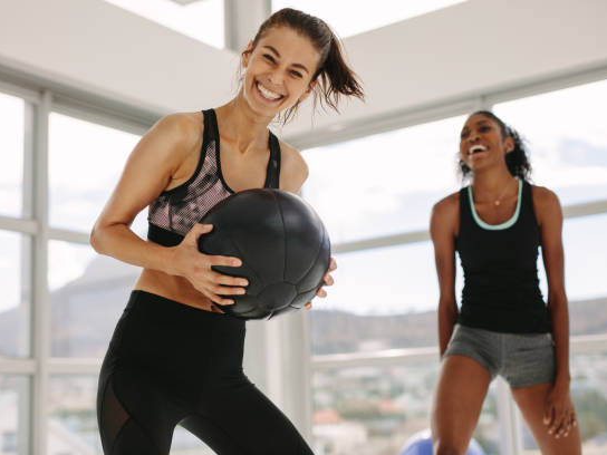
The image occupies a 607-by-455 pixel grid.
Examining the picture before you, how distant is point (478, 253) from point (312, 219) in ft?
4.75

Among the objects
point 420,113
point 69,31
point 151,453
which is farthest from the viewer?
point 420,113

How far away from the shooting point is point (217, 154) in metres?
1.81

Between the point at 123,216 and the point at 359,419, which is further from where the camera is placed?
the point at 359,419

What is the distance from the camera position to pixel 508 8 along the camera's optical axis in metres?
4.18

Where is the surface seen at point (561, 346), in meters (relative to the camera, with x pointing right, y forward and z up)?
(1.00, 2.91, -0.46)

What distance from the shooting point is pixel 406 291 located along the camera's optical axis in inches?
211

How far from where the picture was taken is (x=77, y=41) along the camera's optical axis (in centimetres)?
421

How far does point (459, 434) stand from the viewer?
2646mm

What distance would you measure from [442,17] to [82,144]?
8.20 ft

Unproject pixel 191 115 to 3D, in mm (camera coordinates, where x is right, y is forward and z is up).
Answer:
(-269, 1810, 269)

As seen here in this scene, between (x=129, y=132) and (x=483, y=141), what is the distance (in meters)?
3.01

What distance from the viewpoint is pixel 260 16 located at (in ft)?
18.4

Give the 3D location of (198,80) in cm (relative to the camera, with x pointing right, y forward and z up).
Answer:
(-69, 493, 96)

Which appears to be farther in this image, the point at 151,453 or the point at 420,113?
the point at 420,113

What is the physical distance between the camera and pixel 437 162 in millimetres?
5395

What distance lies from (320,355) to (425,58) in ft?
7.92

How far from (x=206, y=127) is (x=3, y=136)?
3193 mm

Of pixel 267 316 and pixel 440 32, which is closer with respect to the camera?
pixel 267 316

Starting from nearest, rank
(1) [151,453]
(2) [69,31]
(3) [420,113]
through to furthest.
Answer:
(1) [151,453] < (2) [69,31] < (3) [420,113]

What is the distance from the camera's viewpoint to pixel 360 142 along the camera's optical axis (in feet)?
19.0

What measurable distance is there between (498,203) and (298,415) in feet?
10.3

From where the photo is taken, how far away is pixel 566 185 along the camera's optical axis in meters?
4.85
